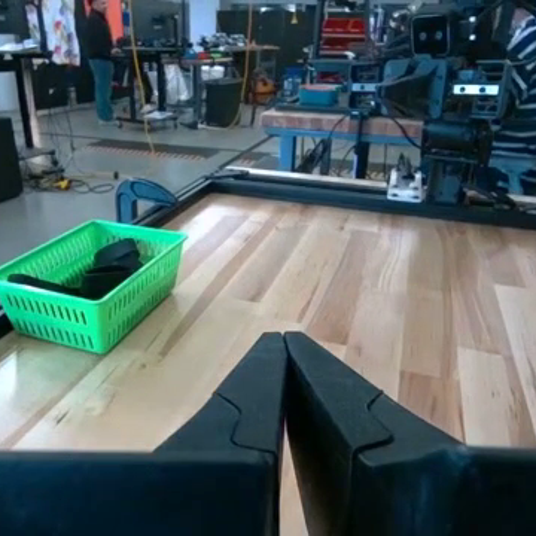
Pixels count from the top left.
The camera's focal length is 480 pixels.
Query: Does the green basket at pixel x=79, y=322 stay within the width that fits between gripper fingers opened to 20cm? True or false?
Result: True.
Query: In which horizontal direction must the green basket at pixel x=79, y=322 be translated to be centred in the frame?
Result: Right.
